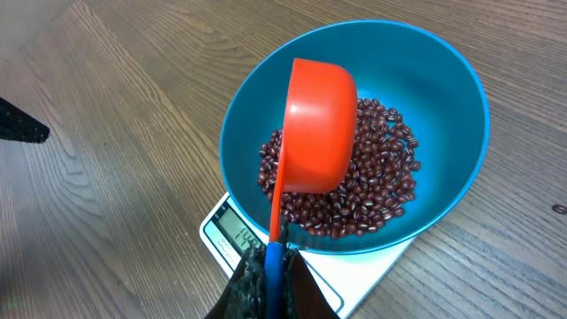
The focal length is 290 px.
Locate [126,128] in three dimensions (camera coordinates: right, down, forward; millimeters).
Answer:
(-229, -44, 423)

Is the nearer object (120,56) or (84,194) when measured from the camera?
(84,194)

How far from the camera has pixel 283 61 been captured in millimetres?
236

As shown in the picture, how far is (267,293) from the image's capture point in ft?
0.22

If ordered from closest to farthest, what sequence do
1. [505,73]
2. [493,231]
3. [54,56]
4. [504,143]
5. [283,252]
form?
[283,252] < [493,231] < [504,143] < [505,73] < [54,56]

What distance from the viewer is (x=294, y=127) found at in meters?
0.13

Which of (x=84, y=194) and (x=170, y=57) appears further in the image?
(x=170, y=57)

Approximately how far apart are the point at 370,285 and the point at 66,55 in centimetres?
71.1

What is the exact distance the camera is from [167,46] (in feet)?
1.56

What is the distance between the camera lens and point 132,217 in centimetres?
34.6

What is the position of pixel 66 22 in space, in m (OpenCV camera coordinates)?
(-0.503, -0.316, 0.665)

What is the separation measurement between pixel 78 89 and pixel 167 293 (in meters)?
0.43

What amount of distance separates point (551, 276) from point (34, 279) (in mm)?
529

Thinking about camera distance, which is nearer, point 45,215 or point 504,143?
point 504,143

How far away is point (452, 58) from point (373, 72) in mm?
69

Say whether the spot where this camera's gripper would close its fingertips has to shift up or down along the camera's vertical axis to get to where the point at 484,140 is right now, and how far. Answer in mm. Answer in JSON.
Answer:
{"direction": "up", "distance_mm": 44}

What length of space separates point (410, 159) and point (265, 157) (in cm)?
11.4

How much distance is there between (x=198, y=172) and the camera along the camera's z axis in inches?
13.40

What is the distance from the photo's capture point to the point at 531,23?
27.9 cm

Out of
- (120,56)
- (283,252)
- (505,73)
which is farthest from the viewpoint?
(120,56)

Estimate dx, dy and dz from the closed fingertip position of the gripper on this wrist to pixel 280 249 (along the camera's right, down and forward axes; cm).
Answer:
(0.0, -0.8, -1.0)

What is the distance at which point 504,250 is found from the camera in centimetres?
21.1

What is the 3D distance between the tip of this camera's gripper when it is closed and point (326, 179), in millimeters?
52

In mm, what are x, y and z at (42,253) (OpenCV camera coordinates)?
(-314, 126, 374)

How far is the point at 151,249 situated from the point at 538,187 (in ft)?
1.20

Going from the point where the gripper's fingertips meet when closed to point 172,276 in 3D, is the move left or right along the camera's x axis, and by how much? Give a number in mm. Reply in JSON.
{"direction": "left", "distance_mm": 112}

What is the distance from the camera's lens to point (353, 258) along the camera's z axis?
0.725 ft
